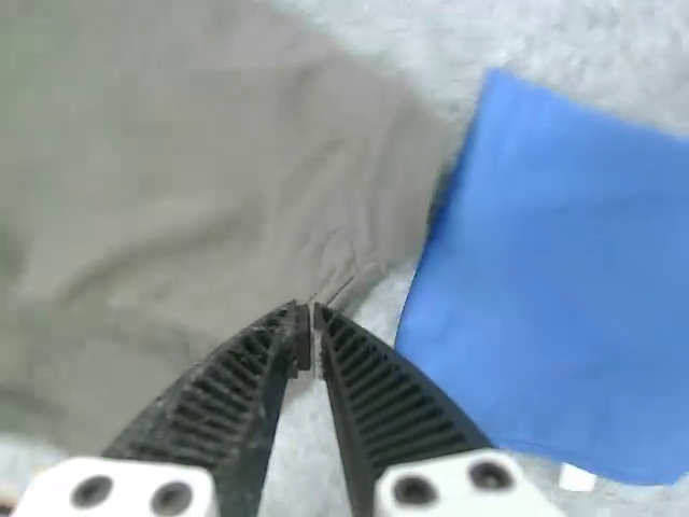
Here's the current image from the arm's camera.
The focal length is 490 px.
Looking at this photo, what's the depth of pixel (324,149)?
0.184 meters.
How far are pixel (324,149) and pixel (395,25) from each other?
0.053 meters.
How long would a straight line from pixel (380,96) to pixel (458,473) be?
0.145 meters.
Measure how far pixel (545,44) and pixel (431,182) are from each other.
0.069 meters.
Pixel (431,182) — depth?
0.192 meters.
